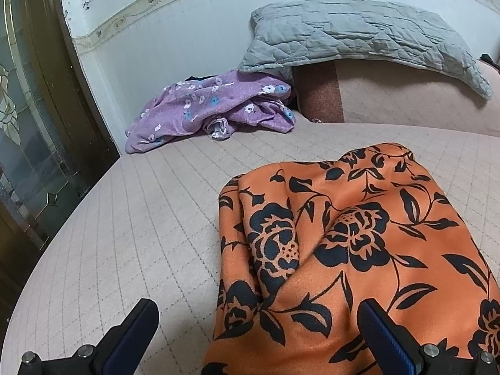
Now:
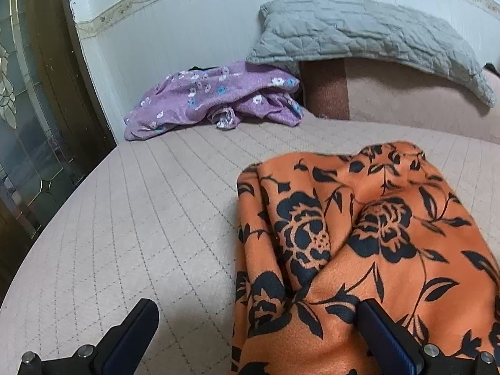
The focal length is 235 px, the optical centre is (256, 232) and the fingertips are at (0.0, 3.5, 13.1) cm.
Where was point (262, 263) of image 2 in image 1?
[235, 273]
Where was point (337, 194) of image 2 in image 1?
[309, 203]
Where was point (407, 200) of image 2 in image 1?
[385, 205]
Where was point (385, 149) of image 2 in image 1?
[369, 153]
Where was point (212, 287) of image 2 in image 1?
[201, 294]
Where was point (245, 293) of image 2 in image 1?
[223, 300]
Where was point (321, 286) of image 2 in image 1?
[286, 295]
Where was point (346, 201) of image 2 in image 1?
[319, 209]
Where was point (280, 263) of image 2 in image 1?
[252, 273]
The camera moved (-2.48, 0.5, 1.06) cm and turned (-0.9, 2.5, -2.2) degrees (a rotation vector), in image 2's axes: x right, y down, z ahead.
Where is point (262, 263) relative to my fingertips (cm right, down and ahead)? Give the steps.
Same point in image 1: (235, 273)
Lens distortion: small
With the camera's turn undone = (235, 273) rotated by (0.9, -2.5, 2.2) degrees = (223, 268)
Parallax in x = 223 − 262 = -39 px
Pixels from centre = 223 − 256 = -33 px
Depth = (focal length × move right − pixels from centre × move ahead) / parallax = (235 × (-2.48) − (-33) × 1.06) / (-39) = (-582.8 − (-34.98)) / (-39) = -547.82 / (-39) = 14.0 cm
Right of the camera = (x − centre x) × depth / focal length = (262 − 256) × 14.0 / 235 = 0.4 cm
Down from the camera = (y − centre y) × depth / focal length = (263 − 232) × 14.0 / 235 = 1.8 cm
Offset = (right, down, depth) − fingertips = (0.4, 1.8, 14.0) − (0.0, 3.5, 13.1) = (0.4, -1.7, 0.9) cm
Between the fingers? maybe
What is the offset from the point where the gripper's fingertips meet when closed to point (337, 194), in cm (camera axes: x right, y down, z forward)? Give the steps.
Same point in image 1: (309, 203)
Lens distortion: too large to triangulate
Depth by eye ≈ 16.1 cm
Right of the camera ≈ 5.8 cm
Down from the camera ≈ -2.8 cm
Offset = (right, down, depth) − fingertips = (5.8, -2.8, 16.1) − (0.0, 3.5, 13.1) = (5.8, -6.3, 3.0) cm
Between the fingers? no
